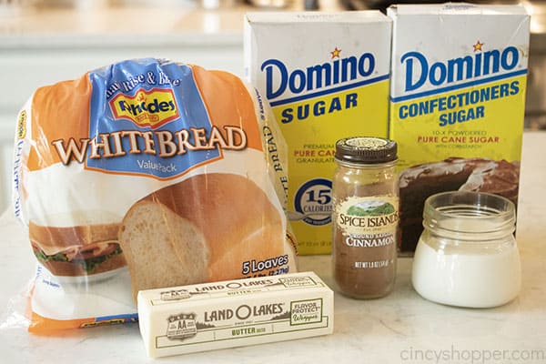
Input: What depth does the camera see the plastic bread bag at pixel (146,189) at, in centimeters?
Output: The camera is 82.6 centimeters from the plastic bread bag at pixel (146,189).
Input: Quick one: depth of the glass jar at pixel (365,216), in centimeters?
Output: Its depth is about 84.2 centimeters.
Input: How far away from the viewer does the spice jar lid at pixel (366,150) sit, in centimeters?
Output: 84.0 centimeters from the camera.
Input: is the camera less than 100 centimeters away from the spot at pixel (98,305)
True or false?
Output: true
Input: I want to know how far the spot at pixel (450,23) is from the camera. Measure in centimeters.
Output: 90.3 centimeters.
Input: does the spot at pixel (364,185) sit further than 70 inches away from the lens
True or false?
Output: false
